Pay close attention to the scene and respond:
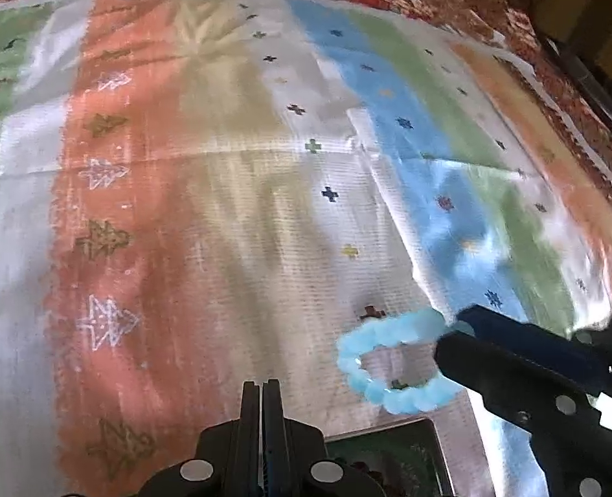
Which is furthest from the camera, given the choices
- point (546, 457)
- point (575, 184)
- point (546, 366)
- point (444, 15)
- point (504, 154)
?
point (444, 15)

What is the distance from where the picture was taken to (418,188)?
0.402 metres

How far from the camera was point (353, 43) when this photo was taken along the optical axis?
22.20 inches

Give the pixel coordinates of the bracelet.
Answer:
(388, 360)

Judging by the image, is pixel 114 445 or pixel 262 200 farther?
pixel 262 200

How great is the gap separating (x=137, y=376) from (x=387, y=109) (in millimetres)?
405

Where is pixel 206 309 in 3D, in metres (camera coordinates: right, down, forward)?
(-0.067, 0.041, 0.262)

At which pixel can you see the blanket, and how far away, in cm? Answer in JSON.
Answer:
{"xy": [123, 195], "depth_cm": 29.4}

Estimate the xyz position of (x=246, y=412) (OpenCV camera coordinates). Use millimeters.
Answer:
(-15, 43, 97)

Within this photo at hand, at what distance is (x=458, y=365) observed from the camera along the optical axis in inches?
4.75

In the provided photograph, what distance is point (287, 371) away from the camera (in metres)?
0.255

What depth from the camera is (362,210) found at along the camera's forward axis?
14.08 inches

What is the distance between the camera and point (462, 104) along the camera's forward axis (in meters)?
0.563

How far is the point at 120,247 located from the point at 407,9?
31.94 inches

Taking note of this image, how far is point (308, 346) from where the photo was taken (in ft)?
0.887

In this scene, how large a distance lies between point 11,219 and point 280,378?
0.791ft

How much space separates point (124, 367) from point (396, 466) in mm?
172

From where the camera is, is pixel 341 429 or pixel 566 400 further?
pixel 341 429

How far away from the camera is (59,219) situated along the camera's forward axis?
265mm

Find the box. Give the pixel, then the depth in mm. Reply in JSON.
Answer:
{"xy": [408, 454], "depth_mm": 181}
